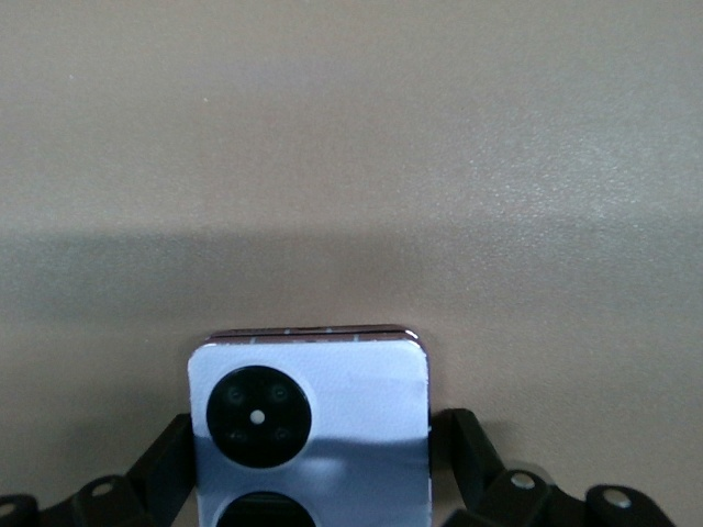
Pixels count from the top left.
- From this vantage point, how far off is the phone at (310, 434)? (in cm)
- approximately 13.1 centimeters
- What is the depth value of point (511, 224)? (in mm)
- approximately 139 millimeters
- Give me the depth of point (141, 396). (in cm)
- approximately 14.9 centimeters
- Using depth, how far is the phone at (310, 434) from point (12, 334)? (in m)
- approximately 0.113 meters
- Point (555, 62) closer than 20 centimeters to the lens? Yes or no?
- yes
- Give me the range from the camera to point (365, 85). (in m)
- approximately 0.137 meters
